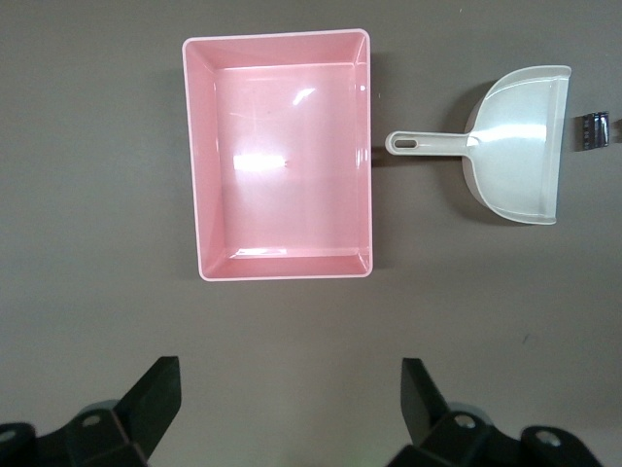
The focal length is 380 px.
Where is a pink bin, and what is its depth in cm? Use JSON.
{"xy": [277, 102], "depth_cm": 58.7}
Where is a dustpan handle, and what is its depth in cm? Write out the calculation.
Pixel: (402, 143)
Edge pixels: (385, 143), (465, 144)
Size in pixels = sqrt((465 - 385)**2 + (144 - 143)**2) = 80 px
Physical size ~ 12.3 cm
Distance from the camera = focal length * physical size / size in pixels = 380 * 12.3 / 80 = 58.4 cm
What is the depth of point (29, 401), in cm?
66.6
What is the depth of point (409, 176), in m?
0.599
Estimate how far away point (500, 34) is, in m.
0.567
